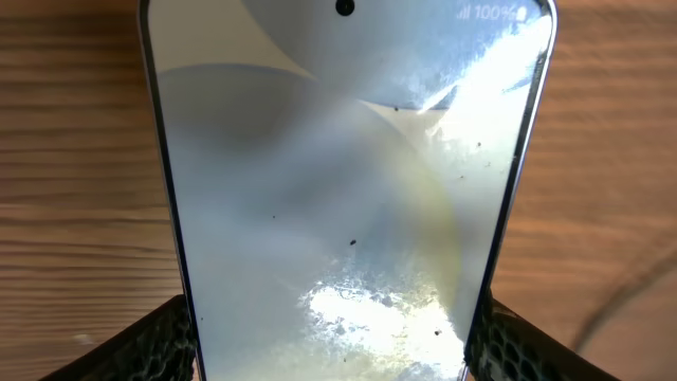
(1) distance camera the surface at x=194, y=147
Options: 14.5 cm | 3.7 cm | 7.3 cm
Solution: 7.3 cm
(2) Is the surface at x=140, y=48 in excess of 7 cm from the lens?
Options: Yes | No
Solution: Yes
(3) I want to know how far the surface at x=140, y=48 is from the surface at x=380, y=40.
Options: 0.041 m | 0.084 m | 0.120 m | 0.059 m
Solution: 0.084 m
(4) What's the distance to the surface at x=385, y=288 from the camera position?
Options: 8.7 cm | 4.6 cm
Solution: 8.7 cm
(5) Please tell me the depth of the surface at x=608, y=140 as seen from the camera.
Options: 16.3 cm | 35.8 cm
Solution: 16.3 cm
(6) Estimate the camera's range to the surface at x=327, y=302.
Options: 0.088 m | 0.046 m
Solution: 0.088 m
